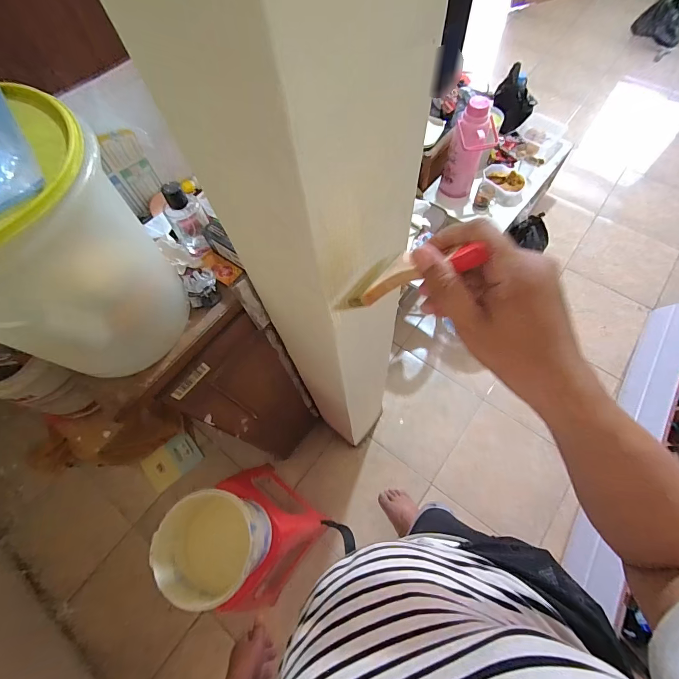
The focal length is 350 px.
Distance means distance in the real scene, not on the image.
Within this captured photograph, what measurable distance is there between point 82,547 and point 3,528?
11.75 inches

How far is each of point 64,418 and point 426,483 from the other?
1.326 metres

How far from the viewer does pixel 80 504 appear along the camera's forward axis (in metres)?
1.553

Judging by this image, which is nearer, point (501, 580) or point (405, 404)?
point (501, 580)

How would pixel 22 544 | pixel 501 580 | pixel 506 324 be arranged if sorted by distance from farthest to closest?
pixel 22 544, pixel 501 580, pixel 506 324

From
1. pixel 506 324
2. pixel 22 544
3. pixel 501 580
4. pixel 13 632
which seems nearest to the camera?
pixel 506 324

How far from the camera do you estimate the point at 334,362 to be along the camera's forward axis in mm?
1318

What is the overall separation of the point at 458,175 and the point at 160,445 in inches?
62.78

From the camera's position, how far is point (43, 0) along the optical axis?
40.2 cm

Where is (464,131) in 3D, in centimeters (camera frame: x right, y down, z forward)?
(44.7, -74.2, 125.8)

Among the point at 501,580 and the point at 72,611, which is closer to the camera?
the point at 501,580

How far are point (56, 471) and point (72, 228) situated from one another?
1.665 meters

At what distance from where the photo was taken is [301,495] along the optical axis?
52.05 inches

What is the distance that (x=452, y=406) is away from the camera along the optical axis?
1363 millimetres

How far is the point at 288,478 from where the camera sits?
4.714 ft

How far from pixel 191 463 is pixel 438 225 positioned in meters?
1.368

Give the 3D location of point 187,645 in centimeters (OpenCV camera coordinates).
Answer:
(-50.2, 100.7, 116.3)

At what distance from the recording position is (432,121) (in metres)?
1.409

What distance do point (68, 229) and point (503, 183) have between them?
1.584 metres

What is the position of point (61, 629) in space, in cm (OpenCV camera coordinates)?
(-94.4, 98.4, 119.8)

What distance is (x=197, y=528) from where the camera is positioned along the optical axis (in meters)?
0.825

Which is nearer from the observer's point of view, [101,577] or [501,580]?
[501,580]

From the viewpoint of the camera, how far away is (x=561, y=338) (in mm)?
228
